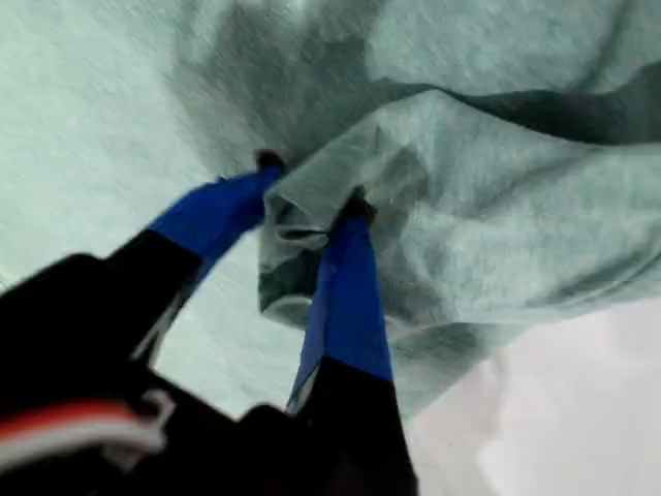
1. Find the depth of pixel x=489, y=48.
0.124 metres
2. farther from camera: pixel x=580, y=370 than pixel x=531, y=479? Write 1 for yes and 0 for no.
0
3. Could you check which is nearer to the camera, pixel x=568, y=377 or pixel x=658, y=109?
pixel x=658, y=109
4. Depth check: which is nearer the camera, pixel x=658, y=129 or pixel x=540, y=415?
pixel x=658, y=129
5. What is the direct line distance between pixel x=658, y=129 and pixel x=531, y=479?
0.155 metres
